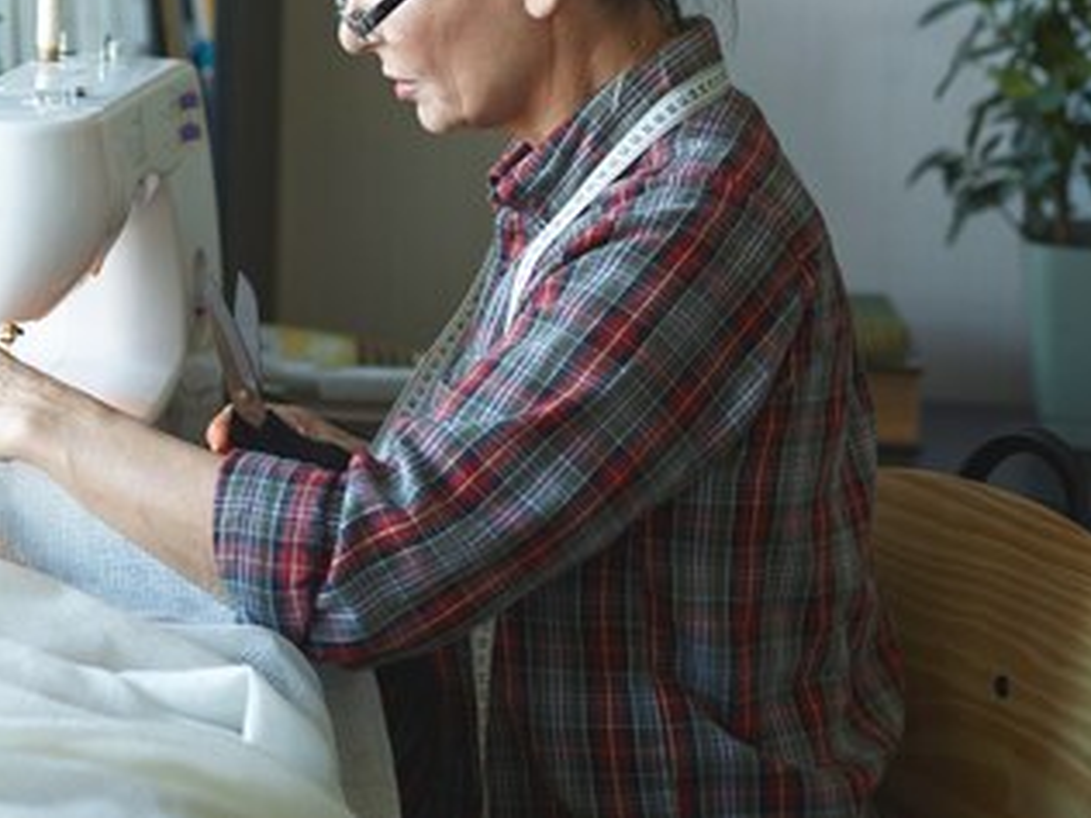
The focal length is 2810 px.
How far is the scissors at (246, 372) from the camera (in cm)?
195.6
